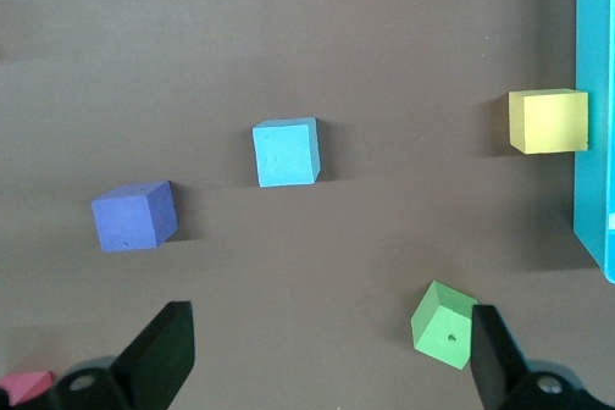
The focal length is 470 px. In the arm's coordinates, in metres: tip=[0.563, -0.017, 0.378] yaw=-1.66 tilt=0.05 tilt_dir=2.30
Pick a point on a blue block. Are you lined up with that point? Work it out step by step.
Blue block: pixel (136, 217)
Where the gripper would land: (367, 143)
Error right in the image ≈ -0.248 m
Error up in the image ≈ -0.070 m
Image right, in the arm's axes = (cos(yaw), sin(yaw)) = (cos(-1.66), sin(-1.66)) = (-0.089, -0.996)
Image up, in the arm's axes = (-sin(yaw), cos(yaw)) = (0.996, -0.089)
Move = error right × image right + error up × image up = -0.248 × (-0.089, -0.996) + (-0.070) × (0.996, -0.089) = (-0.048, 0.253) m
Goal = tip + move = (0.563, -0.017) + (-0.048, 0.253) = (0.515, 0.236) m
Length of the move = √((-0.048)² + 0.253²) = 0.258 m
Lined up (within 0.02 m)? 0.258 ≥ 0.02, so no
